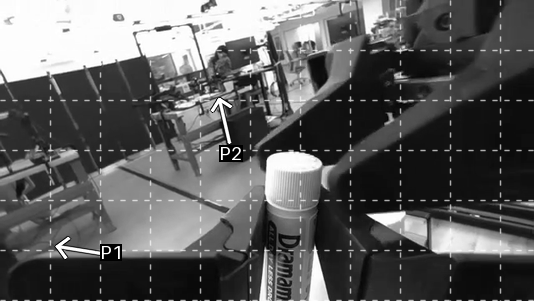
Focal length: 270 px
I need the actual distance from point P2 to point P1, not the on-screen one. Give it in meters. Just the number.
2.35
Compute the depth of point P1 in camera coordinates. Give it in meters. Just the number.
2.62
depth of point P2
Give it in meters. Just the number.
3.57
